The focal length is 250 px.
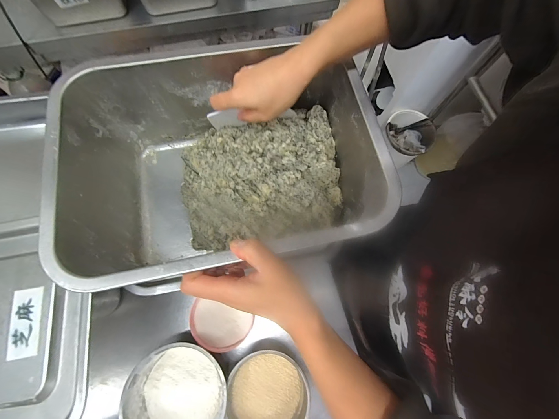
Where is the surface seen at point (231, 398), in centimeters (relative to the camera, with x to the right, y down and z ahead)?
(-7.9, 30.9, 40.7)

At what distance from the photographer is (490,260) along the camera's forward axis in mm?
171

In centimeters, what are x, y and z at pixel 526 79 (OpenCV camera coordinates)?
(22.4, -11.9, 22.6)

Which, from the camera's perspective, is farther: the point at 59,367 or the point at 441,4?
the point at 59,367

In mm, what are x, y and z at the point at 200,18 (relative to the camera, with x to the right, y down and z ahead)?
(-236, -572, 746)

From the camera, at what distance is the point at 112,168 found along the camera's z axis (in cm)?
34.6

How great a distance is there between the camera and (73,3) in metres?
0.656

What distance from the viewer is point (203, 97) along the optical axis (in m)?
0.360

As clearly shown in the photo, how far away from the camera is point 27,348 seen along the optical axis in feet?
0.951

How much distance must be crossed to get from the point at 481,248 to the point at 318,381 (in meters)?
0.178

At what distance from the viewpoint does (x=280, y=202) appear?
0.344m

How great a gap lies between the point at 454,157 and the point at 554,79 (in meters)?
1.351

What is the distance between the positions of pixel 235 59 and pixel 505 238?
0.330 m

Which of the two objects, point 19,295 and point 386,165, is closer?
point 386,165

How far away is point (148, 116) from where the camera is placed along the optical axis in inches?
14.55

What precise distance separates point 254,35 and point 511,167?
2.934ft

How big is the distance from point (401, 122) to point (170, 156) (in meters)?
1.305

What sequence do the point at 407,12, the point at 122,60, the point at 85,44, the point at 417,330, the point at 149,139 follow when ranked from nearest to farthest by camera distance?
the point at 417,330 → the point at 407,12 → the point at 122,60 → the point at 149,139 → the point at 85,44

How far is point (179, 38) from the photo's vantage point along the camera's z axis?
2.582ft

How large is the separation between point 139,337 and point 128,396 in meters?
0.107

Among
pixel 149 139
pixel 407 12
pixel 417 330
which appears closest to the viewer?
pixel 417 330

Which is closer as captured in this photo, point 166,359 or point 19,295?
point 19,295

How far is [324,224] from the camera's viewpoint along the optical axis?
34.4 centimetres
